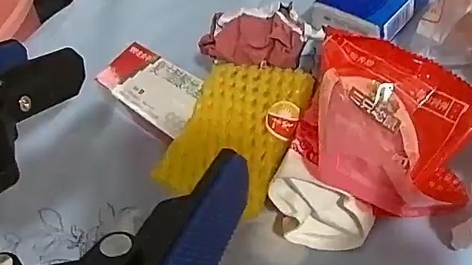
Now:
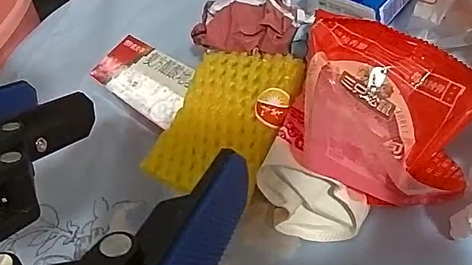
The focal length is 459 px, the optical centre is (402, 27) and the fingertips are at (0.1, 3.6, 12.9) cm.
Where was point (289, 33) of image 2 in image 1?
[297, 47]
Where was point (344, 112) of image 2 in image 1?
[354, 126]
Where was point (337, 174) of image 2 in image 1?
[346, 186]
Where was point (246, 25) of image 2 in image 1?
[254, 38]
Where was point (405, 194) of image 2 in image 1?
[409, 205]
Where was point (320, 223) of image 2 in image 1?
[329, 233]
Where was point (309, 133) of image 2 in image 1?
[322, 147]
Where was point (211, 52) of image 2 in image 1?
[220, 63]
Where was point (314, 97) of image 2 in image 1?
[327, 112]
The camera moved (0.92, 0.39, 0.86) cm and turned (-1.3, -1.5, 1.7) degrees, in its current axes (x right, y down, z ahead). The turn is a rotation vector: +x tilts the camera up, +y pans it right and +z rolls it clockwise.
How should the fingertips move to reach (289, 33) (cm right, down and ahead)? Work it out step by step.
Same point in image 1: (297, 47)
Lens distortion: small
With the camera's turn undone = (297, 47) rotated by (1.3, 1.5, -1.7) degrees = (310, 39)
Shift in x = 310 - 289 = 21 px
Pixels from centre = 310 - 402 = -92 px
Depth = (focal length * move right - pixels from centre * move ahead) / shift = (459 * 0.92 - (-92) * 0.86) / 21 = (422.28 - (-79.12)) / 21 = 501.4 / 21 = 23.9 cm
Right of the camera = (x - centre x) * depth / focal length = (289 - 402) * 23.9 / 459 = -5.9 cm
Down from the camera = (y - centre y) * depth / focal length = (33 - 27) * 23.9 / 459 = 0.3 cm
Offset = (right, down, depth) - fingertips = (-5.9, 0.3, 23.9) - (0.1, 3.6, 12.9) = (-6.0, -3.3, 11.0) cm
Between the fingers? no
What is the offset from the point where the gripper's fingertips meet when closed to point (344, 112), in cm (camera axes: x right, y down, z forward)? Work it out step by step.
Same point in image 1: (354, 126)
Lens distortion: small
With the camera's turn undone = (354, 126) rotated by (1.3, 1.5, -1.7) degrees = (369, 116)
Shift in x = 369 - 344 = 25 px
Pixels from centre = 369 - 402 = -33 px
Depth = (focal length * move right - pixels from centre * move ahead) / shift = (459 * 0.92 - (-33) * 0.86) / 25 = (422.28 - (-28.38)) / 25 = 450.66 / 25 = 18.0 cm
Right of the camera = (x - centre x) * depth / focal length = (344 - 402) * 18.0 / 459 = -2.3 cm
Down from the camera = (y - centre y) * depth / focal length = (112 - 27) * 18.0 / 459 = 3.3 cm
Offset = (right, down, depth) - fingertips = (-2.3, 3.3, 18.0) - (0.1, 3.6, 12.9) = (-2.4, -0.3, 5.1) cm
Between the fingers? no
